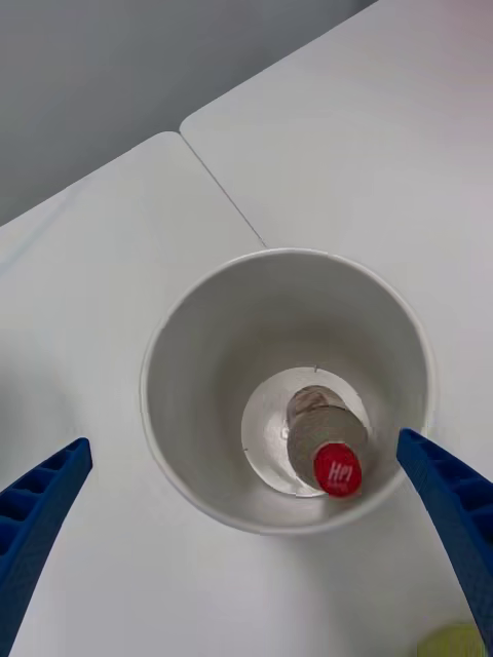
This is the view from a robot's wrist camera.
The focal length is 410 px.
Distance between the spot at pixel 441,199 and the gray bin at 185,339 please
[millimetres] ~439 mm
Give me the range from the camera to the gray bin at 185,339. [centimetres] Its depth is about 34.2 cm.
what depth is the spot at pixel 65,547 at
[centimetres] I'd estimate 48.3 cm.
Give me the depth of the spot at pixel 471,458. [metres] Looks like 0.430 m.
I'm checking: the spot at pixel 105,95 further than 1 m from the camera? nope
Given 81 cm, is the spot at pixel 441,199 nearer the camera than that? yep
